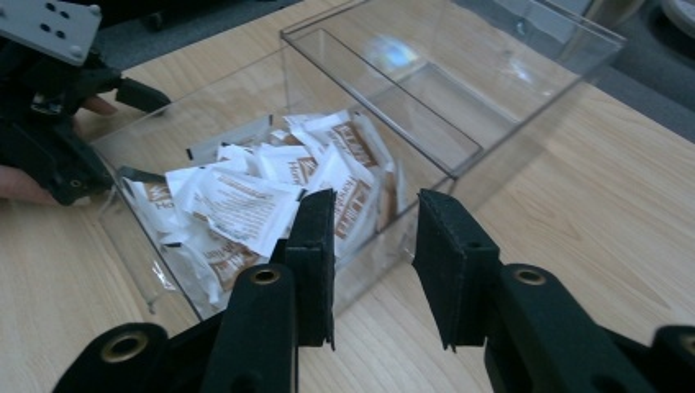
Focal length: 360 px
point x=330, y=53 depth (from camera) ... 24.5 cm.
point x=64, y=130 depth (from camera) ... 23.6 cm.
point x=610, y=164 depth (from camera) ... 33.1 cm.
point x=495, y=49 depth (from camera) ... 32.7 cm.
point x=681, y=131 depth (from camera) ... 118.6 cm.
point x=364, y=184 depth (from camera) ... 24.4 cm.
